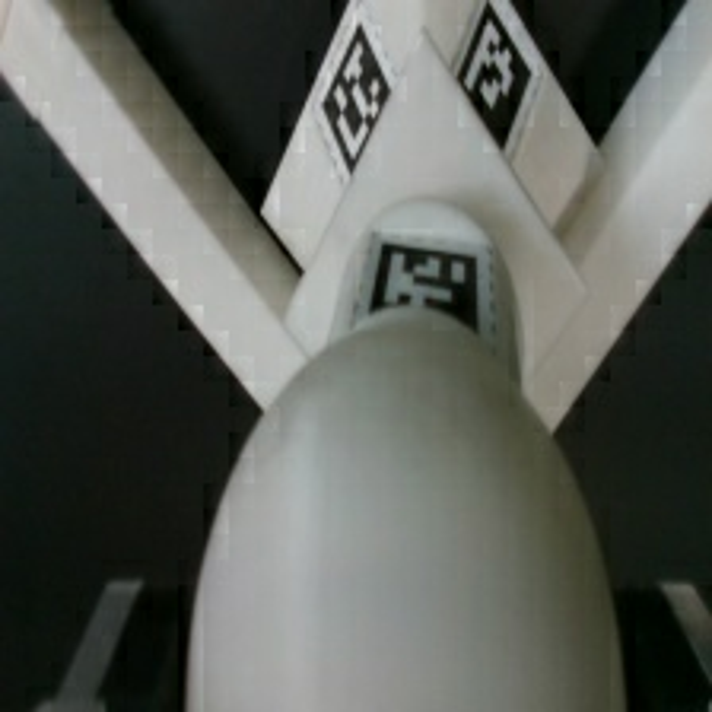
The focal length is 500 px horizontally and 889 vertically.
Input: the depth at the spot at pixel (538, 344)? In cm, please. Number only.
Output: 13.0
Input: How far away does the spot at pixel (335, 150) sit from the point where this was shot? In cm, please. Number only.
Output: 16.4
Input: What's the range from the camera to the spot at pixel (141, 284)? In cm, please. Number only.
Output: 20.3
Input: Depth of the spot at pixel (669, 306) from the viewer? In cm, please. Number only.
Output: 18.7
